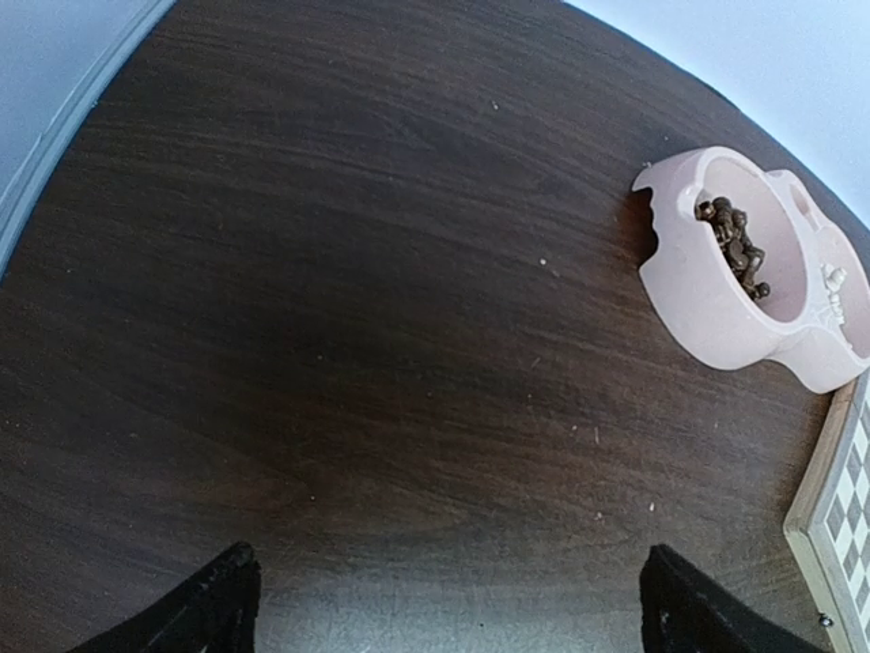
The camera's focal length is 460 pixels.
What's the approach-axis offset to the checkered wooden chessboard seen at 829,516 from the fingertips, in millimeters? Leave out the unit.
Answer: 117
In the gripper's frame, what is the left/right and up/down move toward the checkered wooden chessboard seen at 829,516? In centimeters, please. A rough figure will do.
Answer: right 30, down 15
